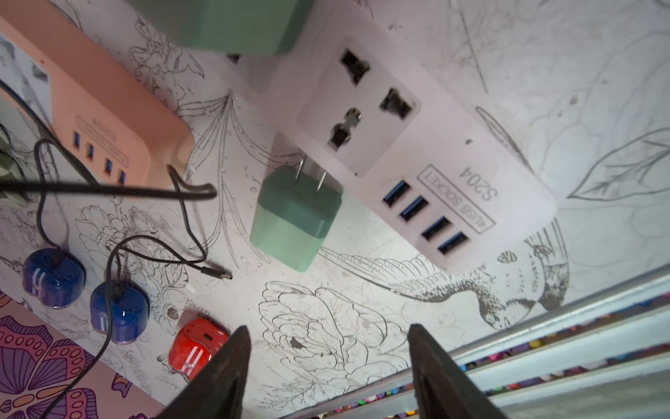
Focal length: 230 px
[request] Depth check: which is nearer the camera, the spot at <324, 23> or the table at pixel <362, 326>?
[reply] spot at <324, 23>
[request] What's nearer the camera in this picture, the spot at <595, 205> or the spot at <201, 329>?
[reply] spot at <595, 205>
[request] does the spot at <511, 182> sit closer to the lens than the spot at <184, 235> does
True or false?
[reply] True
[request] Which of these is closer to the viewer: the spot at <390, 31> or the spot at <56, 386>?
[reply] spot at <390, 31>
